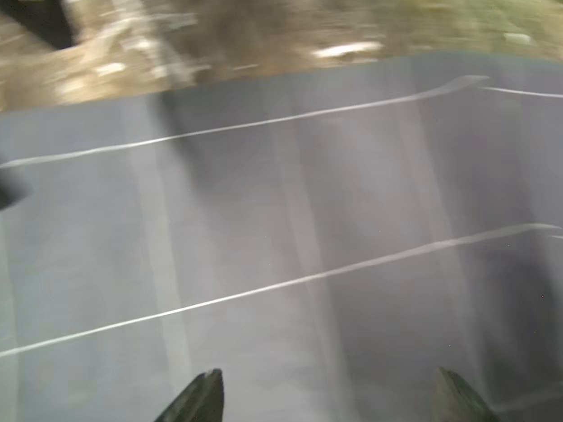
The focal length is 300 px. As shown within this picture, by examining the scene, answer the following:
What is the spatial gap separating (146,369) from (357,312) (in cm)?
12.8

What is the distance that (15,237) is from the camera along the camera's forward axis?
20.7cm

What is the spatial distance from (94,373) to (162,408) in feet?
0.141

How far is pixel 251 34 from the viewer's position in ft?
0.730

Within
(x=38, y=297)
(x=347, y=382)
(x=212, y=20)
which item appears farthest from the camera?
(x=212, y=20)

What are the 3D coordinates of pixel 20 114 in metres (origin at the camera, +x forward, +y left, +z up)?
(0.222, 0.166, 0.058)

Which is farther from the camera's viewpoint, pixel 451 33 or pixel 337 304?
pixel 451 33

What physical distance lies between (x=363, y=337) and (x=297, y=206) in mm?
87

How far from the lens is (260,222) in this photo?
198mm

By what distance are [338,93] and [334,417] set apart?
0.194m

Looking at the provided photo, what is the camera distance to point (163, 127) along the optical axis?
214mm

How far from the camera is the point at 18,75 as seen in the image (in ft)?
0.745

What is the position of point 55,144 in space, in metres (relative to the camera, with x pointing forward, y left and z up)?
(0.216, 0.142, 0.040)

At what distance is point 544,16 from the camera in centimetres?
21.1

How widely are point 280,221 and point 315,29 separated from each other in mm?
135

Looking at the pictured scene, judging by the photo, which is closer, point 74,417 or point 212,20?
point 74,417

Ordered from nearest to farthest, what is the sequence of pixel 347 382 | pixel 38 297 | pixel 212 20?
pixel 347 382
pixel 38 297
pixel 212 20

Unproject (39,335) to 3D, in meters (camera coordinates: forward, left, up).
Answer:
(0.197, 0.137, -0.067)

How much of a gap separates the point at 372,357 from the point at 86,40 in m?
0.273

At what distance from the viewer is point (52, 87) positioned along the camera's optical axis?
0.224 meters

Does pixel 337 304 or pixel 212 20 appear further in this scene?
pixel 212 20

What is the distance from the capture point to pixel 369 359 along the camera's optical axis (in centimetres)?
17.9

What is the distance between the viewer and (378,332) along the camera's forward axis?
182mm
